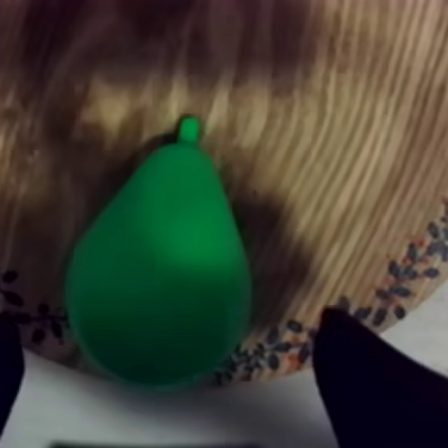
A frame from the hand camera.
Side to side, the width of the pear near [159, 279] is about 6 cm.
